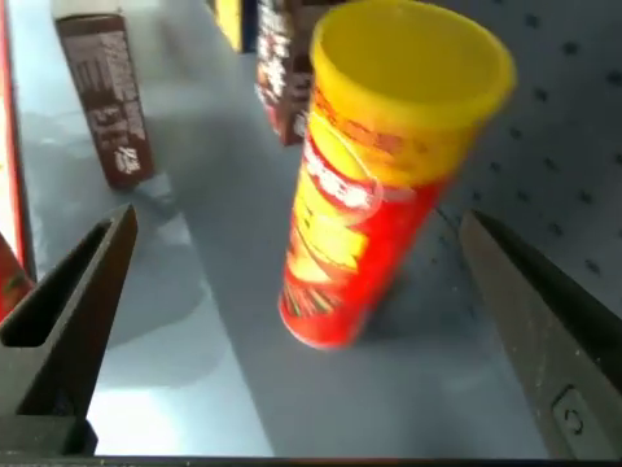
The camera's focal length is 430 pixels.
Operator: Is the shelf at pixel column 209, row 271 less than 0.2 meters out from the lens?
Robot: no
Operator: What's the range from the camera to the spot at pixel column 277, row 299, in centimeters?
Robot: Around 33.0 centimeters.
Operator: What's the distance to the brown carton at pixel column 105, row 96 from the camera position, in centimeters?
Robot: Around 29.4 centimeters.
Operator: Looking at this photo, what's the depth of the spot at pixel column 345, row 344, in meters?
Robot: Around 0.312 meters.
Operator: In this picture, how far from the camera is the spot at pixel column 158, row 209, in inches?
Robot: Around 14.1 inches.
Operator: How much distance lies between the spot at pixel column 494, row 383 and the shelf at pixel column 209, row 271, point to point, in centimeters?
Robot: About 22.5 centimeters.
